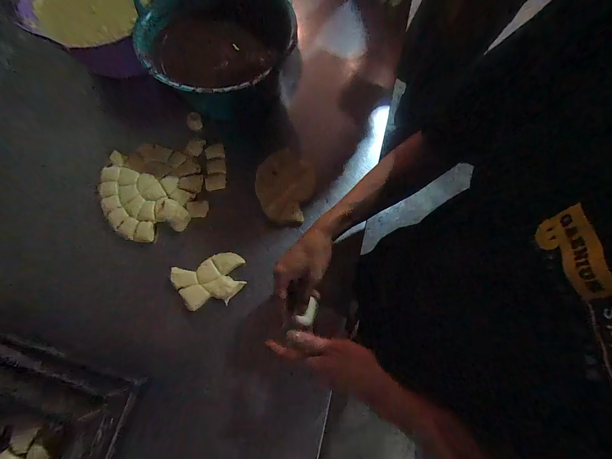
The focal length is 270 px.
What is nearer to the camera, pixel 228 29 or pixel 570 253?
pixel 570 253

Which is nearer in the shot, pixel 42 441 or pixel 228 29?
pixel 42 441

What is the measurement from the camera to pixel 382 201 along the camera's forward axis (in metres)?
0.41

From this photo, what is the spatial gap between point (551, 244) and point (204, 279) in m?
0.47

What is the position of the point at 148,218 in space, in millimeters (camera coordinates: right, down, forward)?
(-293, -20, 501)

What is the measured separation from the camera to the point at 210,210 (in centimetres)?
53.1

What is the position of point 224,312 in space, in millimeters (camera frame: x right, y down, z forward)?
(-146, 148, 481)

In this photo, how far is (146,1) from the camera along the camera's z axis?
1.633 feet

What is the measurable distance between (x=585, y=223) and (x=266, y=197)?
1.470 ft

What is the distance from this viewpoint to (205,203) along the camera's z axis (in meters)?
0.53

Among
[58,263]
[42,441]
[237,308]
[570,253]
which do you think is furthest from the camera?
[58,263]

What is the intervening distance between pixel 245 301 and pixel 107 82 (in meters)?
0.55

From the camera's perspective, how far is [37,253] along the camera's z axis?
1.718 ft

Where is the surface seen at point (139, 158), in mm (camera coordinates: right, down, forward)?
(-330, -140, 535)

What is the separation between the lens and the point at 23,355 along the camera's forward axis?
0.37 metres

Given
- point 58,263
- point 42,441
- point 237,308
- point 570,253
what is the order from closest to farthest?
1. point 570,253
2. point 42,441
3. point 237,308
4. point 58,263

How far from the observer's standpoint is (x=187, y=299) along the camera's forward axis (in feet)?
1.55

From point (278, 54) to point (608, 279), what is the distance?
0.65 meters

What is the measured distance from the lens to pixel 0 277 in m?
0.49

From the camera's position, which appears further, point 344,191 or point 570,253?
point 344,191

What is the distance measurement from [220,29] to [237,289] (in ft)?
1.78

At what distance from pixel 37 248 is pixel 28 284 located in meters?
0.07

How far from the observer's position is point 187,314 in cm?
46.4
